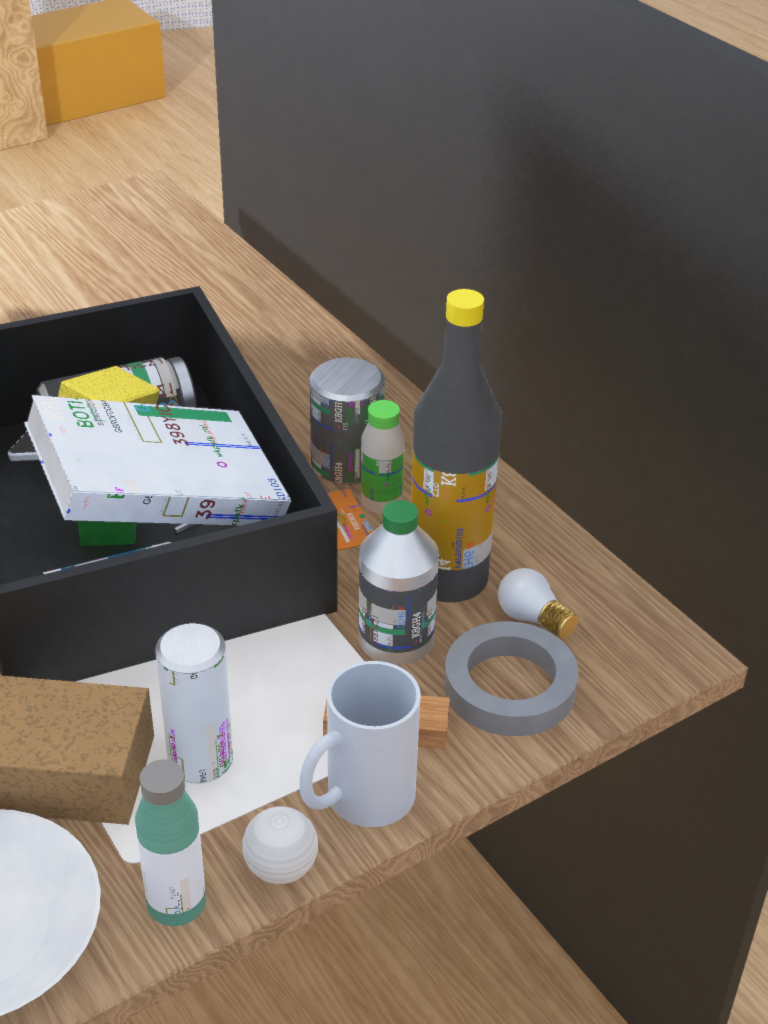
Q: Which is the closer of the two, the ball @ [280, 845] or the bulb @ [535, 602]?
A: The ball sits closer.
Q: I want the depth gap: how far behind pixel [53, 859] is pixel [125, 385] in metres?
A: Around 0.29 meters deeper.
Q: Now determine: pixel [261, 555] or pixel [141, 322], which is farther from the camera?
A: Pixel [141, 322].
Q: Not the pixel distance, the real one: how far is the ball @ [280, 845] from pixel [141, 322] in metres?
A: That's roughly 0.66 meters.
Q: how much deeper in the frame is pixel [55, 309] than pixel [142, 671]
Measure in metres.
A: It's 0.46 meters deeper.
Q: Is the bottle @ [398, 587] less than 2.7 meters out from the lens? Yes or no?
A: Yes
